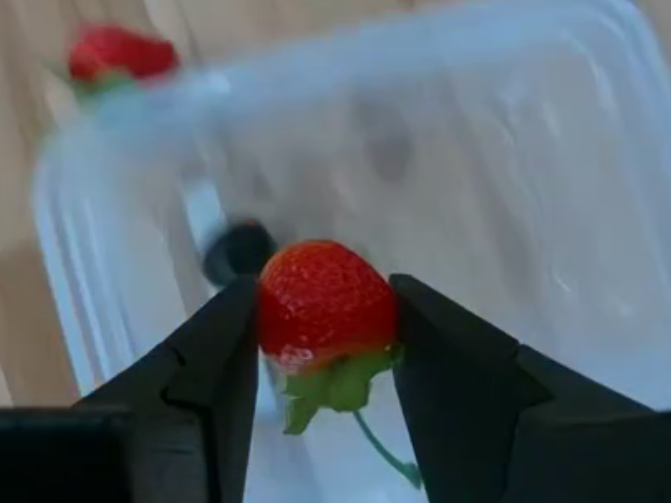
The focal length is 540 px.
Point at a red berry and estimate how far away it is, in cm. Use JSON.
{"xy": [325, 297], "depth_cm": 9.4}
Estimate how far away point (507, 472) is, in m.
0.061
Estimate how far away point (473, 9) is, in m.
0.196
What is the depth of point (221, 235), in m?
0.182
